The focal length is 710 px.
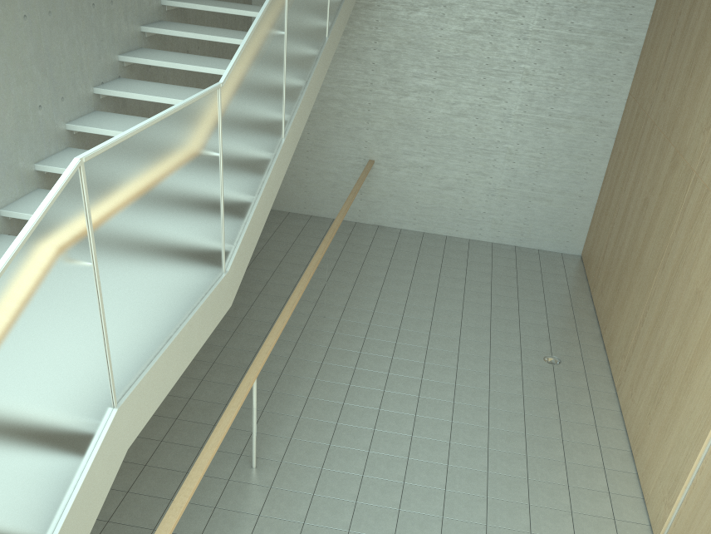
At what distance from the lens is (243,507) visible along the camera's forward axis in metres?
4.78

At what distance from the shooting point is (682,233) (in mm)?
6021

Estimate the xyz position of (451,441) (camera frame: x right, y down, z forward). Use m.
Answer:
(0.81, 1.42, 5.78)

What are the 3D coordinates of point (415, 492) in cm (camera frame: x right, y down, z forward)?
(46, 166, 511)

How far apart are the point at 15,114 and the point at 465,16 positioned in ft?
19.8

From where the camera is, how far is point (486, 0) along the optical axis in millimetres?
9401

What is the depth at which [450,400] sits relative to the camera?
638cm

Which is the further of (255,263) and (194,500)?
(255,263)

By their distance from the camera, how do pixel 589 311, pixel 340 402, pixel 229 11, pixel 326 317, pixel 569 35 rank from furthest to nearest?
1. pixel 569 35
2. pixel 589 311
3. pixel 326 317
4. pixel 229 11
5. pixel 340 402

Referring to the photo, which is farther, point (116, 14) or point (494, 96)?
point (494, 96)

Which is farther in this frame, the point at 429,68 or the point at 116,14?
the point at 429,68

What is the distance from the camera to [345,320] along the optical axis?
768 cm

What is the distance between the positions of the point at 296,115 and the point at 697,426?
3658mm

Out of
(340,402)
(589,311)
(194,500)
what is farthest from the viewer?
(589,311)

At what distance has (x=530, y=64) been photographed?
31.3 feet

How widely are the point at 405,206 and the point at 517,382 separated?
4.14 metres

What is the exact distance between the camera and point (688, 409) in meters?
4.88

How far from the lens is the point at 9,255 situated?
2205 millimetres

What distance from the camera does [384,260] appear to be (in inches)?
368

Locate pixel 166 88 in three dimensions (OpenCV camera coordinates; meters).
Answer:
(-1.49, -1.34, 6.17)

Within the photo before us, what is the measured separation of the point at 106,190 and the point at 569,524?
3.90m

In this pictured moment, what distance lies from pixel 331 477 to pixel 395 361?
1.98m

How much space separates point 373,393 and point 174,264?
3.21 m
